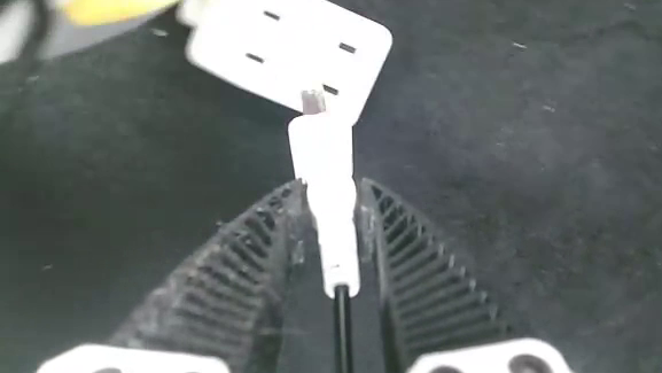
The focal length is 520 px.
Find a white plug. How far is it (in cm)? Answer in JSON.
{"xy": [322, 156], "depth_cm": 12.9}
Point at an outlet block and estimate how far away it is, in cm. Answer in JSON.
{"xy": [287, 38], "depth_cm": 15.1}
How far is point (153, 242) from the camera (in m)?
0.171
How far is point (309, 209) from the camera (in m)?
0.128
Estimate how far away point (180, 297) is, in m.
0.089
